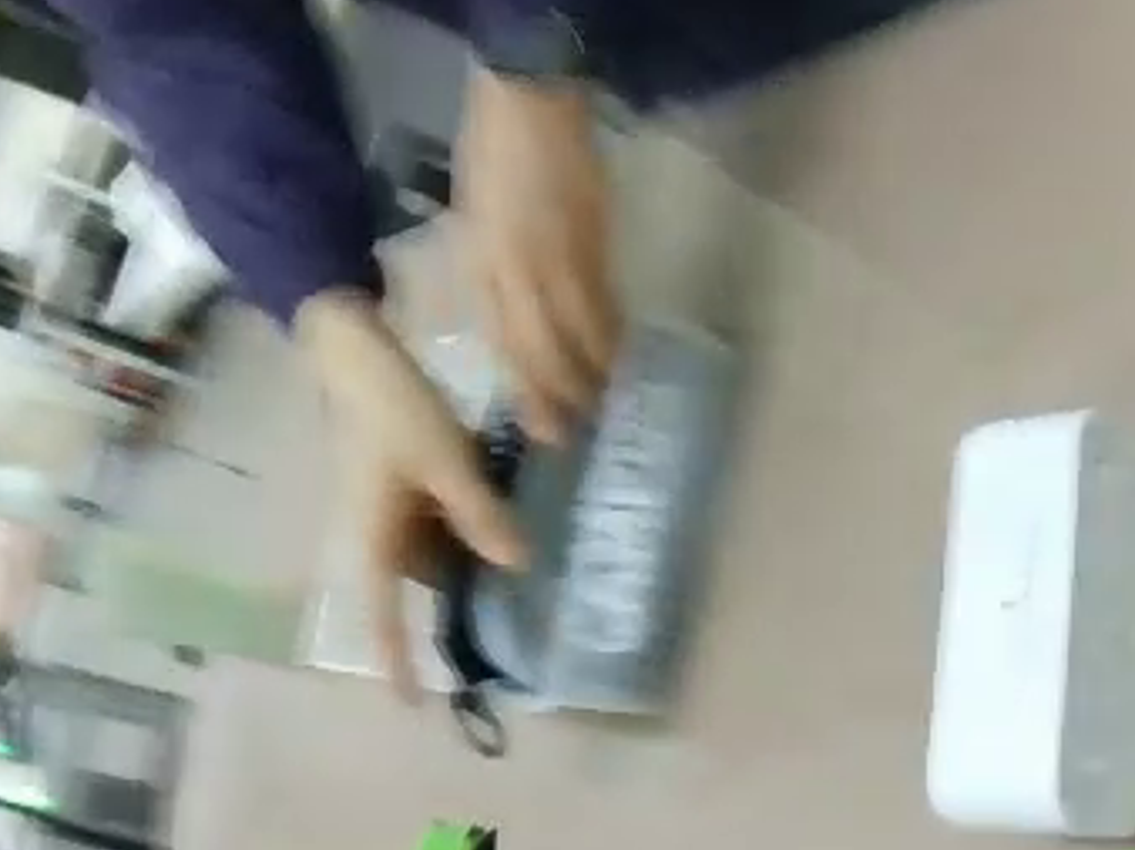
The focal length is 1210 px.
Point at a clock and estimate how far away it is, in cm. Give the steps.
Position in the image: (1049, 626)
Opposite edges: (1039, 835), (1070, 410)
Apparent size = sqrt((1070 - 1039)^2 + (835 - 410)^2) = 426 px
Physical size: about 13.6 cm
Depth = focal length * physical size / apparent size = 1210 * 13.6 / 426 = 38.6 cm
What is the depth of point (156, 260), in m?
2.070
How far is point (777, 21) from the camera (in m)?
0.734
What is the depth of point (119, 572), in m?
0.899
